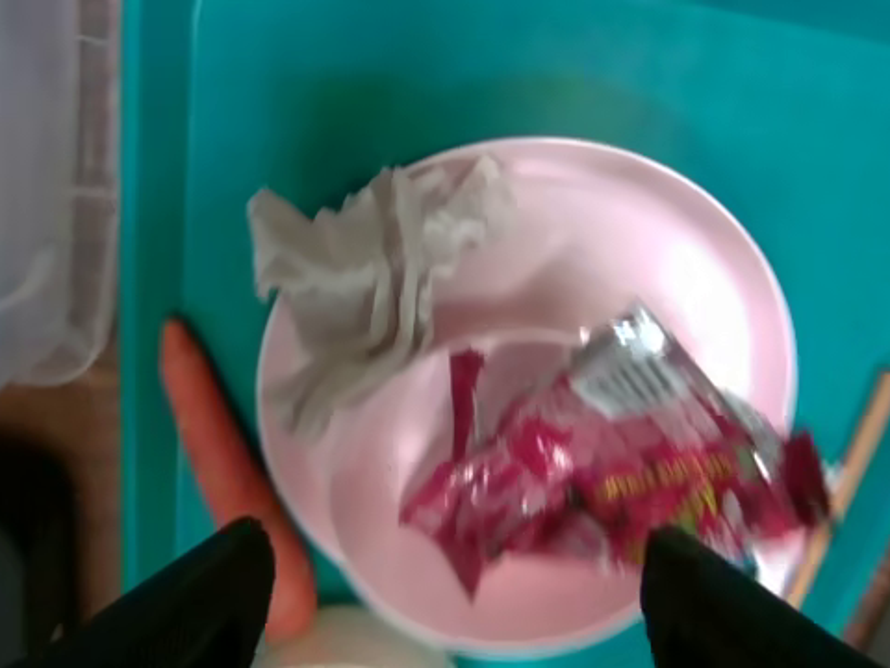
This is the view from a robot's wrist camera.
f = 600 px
(1) Which horizontal and vertical shift centers the end effector on the pink plate at [625, 238]? Answer in a sentence.
Solution: The planar move that aligns the end effector with the pink plate at [625, 238] is 0.054 m to the right and 0.015 m up.
(2) What is the two-direction offset between the gripper axis and the teal tray at [851, 114]? Answer in a sentence.
Solution: Aiming the tool tip at the teal tray at [851, 114] without moving forward requires 0.130 m to the right and 0.051 m up.
(3) What's the horizontal offset of the red wrapper at [620, 453] from the tool tip in this view? Answer in a sentence.
Solution: In the left-right direction, the red wrapper at [620, 453] is displaced from the claw by 0.050 m to the right.
(4) How far should the hand move laterally to line up with the white napkin at [353, 262]? Answer in a sentence.
Solution: The horizontal offset in the image from the tool tip to the white napkin at [353, 262] is 0.026 m to the left.
(5) The pink plate at [625, 238]: still ahead of the fingertips after they advance 0.06 m in the direction they face? Write 1 for yes and 0 for no.
Solution: 1
(6) is the orange carrot at [238, 492] more right than the gripper fingers
Write 1 for yes and 0 for no.
Solution: 0
